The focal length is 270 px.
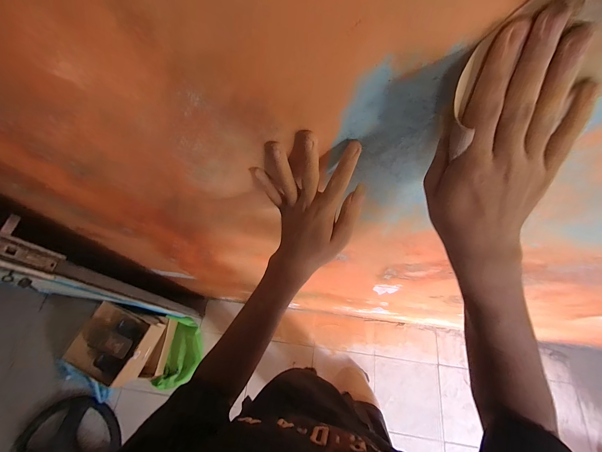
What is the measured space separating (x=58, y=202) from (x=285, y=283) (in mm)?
475

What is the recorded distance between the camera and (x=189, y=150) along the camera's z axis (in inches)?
12.52

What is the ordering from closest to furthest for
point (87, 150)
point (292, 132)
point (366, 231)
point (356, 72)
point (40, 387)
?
point (356, 72), point (292, 132), point (87, 150), point (366, 231), point (40, 387)

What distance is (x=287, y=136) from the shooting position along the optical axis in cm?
27.3

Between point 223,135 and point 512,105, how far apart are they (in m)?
0.245

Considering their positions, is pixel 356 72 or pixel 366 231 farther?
pixel 366 231

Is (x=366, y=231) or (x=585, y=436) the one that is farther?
(x=585, y=436)

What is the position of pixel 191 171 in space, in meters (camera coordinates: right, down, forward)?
(-0.141, -0.071, 0.354)

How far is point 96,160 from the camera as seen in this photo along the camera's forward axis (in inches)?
14.14

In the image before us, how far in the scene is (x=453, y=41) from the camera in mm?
178

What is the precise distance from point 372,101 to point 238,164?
0.561ft

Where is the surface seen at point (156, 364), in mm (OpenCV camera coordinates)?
(-688, 659, 1310)

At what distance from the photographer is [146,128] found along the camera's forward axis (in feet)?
0.963

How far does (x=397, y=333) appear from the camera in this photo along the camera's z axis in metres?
1.389

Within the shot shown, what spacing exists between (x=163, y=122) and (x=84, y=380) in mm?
1591

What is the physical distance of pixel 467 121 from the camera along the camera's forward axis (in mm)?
198

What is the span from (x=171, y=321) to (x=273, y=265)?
1270 millimetres

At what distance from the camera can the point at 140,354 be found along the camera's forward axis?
46.13 inches

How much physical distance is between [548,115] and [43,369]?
7.062 feet

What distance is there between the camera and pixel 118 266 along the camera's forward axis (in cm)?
103.3

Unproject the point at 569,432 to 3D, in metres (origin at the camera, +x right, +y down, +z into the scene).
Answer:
(1.155, 0.888, 1.182)

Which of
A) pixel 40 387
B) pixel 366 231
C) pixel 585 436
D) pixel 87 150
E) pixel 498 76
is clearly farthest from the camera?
pixel 40 387
